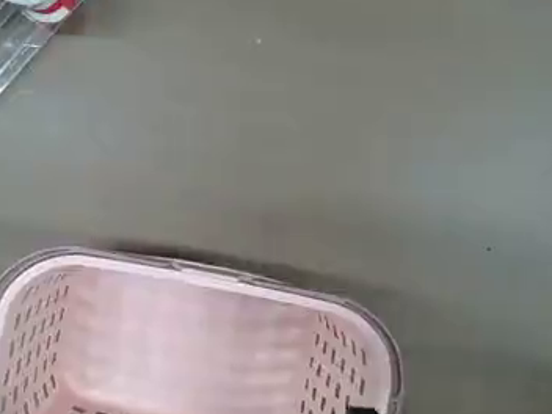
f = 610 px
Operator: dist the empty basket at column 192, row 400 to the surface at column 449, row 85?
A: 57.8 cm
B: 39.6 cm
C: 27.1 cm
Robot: B
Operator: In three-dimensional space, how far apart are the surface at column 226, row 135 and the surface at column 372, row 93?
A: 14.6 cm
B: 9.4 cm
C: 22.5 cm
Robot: A
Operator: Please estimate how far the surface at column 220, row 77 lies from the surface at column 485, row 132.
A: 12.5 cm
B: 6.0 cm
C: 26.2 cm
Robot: C
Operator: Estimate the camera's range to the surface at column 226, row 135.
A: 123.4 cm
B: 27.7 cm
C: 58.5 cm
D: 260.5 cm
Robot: C
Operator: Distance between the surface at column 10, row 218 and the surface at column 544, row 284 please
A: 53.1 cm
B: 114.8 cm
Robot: A
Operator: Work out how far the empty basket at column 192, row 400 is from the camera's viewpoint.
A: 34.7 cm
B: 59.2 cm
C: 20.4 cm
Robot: B
